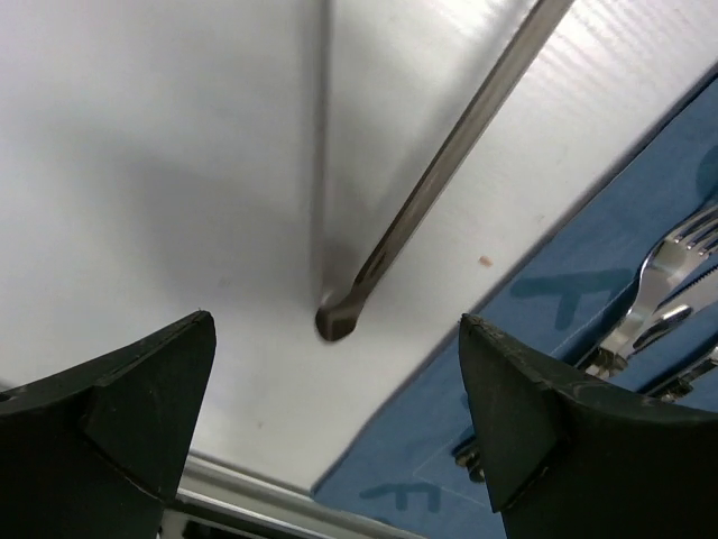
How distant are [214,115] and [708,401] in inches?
11.64

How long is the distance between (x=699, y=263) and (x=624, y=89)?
0.302 ft

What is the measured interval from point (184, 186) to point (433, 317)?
0.129 meters

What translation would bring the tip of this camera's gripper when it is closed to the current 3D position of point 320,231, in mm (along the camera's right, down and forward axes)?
(-8, -35, 44)

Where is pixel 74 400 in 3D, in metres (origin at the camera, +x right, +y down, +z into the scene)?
(-0.048, 0.022, 0.076)

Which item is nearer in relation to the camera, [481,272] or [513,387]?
[513,387]

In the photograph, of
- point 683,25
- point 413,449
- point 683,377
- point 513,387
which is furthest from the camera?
point 413,449

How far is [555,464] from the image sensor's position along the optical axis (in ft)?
0.257

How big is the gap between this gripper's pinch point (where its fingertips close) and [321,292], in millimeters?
63

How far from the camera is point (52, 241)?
0.200 m

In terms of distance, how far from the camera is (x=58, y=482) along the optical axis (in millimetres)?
72

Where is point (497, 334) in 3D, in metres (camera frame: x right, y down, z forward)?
(0.041, 0.017, 0.122)

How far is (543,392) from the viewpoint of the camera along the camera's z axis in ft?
0.272

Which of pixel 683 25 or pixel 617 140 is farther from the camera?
pixel 617 140

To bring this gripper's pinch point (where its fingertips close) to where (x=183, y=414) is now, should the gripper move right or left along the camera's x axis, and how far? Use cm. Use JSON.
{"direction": "left", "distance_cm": 4.2}

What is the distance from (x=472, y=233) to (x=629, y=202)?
64mm

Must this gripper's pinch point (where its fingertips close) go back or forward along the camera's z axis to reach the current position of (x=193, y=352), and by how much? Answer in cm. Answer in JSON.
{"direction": "back", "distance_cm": 1.8}

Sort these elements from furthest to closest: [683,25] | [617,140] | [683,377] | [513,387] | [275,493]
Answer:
[275,493], [683,377], [617,140], [683,25], [513,387]

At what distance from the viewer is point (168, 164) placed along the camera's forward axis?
17.8cm

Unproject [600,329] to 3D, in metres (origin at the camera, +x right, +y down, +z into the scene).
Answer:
(0.124, 0.028, 0.217)

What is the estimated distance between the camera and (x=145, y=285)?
0.212 meters

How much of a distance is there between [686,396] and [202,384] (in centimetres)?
25.6

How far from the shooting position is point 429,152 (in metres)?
0.173

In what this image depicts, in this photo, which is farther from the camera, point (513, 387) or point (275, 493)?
point (275, 493)

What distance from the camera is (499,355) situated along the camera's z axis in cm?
10.7

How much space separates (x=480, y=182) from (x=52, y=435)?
0.531 feet

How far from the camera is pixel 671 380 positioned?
0.231 m
